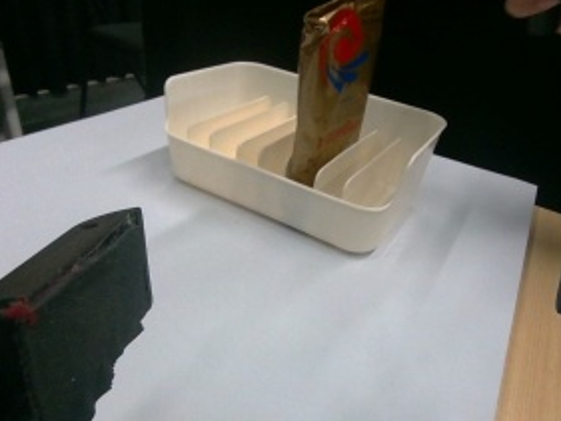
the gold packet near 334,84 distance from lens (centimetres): 32.0
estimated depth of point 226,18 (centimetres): 137.2
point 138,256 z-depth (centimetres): 8.3
